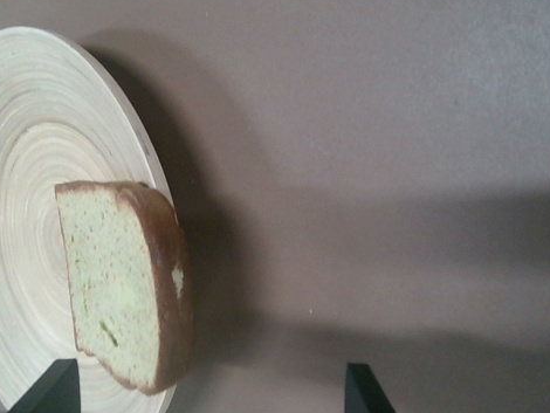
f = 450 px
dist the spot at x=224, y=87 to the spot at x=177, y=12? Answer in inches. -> approx. 2.2 in
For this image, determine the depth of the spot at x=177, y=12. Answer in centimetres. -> approx. 25.5 cm
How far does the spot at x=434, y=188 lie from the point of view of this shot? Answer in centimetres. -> approx. 19.2 cm
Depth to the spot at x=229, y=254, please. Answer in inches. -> approx. 10.1 in
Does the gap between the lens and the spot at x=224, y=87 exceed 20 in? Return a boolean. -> false
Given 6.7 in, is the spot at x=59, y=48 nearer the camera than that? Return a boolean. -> false
